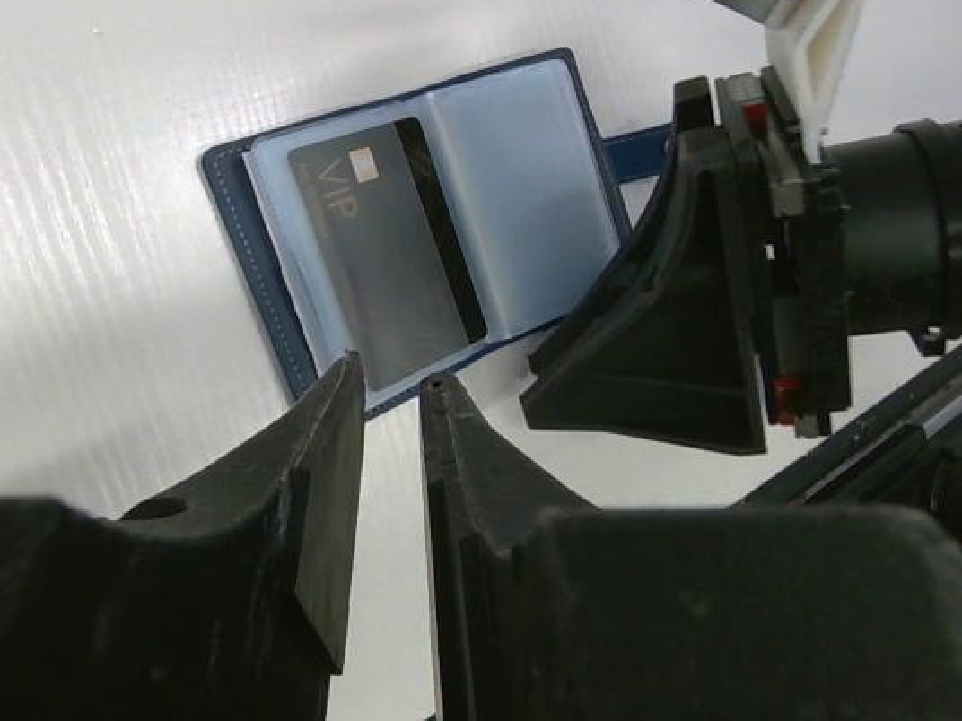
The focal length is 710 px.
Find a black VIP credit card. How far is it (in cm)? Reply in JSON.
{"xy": [370, 183], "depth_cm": 24.3}
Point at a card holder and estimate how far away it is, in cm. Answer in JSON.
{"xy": [419, 228], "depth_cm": 25.2}
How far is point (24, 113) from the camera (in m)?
0.20
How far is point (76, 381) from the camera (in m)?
0.20
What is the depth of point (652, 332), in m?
0.21
